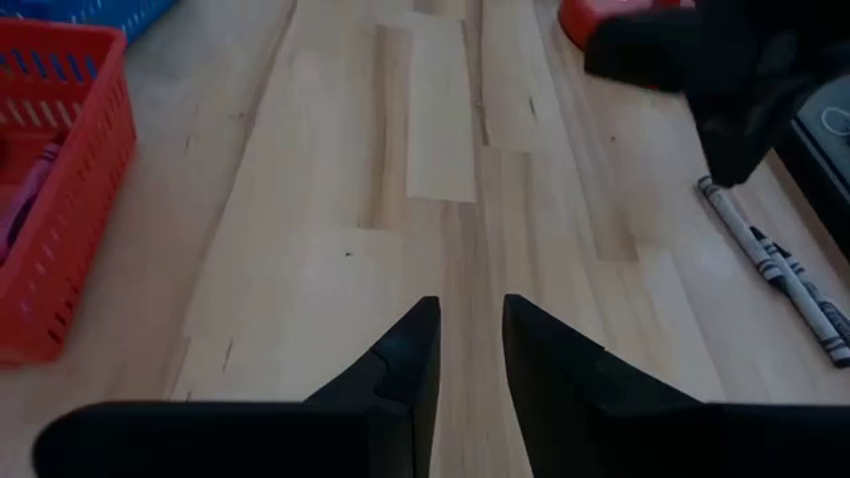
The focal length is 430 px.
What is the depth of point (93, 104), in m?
0.177
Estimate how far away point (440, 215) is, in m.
0.242
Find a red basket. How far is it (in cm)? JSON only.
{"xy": [63, 84], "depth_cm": 20.6}
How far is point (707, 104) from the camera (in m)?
0.229
